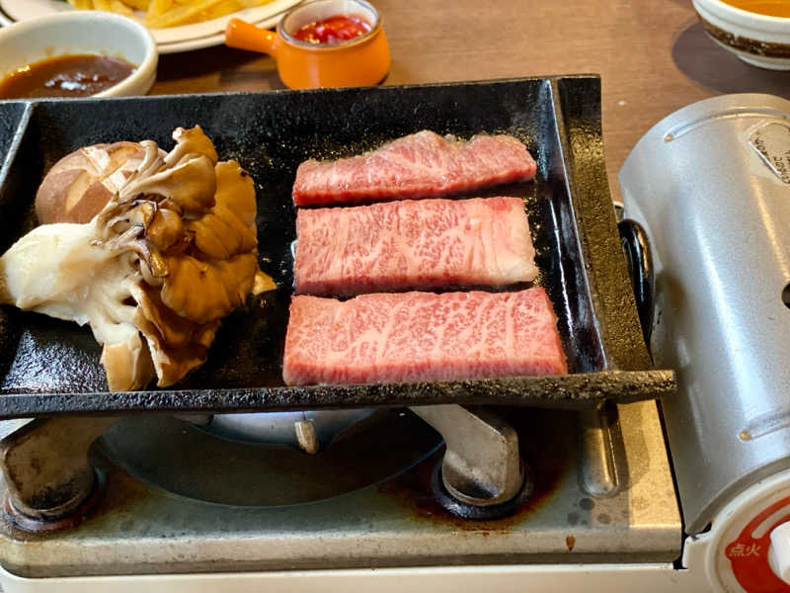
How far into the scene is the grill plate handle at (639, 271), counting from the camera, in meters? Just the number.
0.435
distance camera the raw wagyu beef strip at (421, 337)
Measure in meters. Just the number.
0.421
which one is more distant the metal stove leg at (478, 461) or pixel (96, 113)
pixel (96, 113)
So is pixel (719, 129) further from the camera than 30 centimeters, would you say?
yep
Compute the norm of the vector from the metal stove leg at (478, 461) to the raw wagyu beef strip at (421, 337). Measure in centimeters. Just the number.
5.5
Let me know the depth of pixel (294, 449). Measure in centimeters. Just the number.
42.9
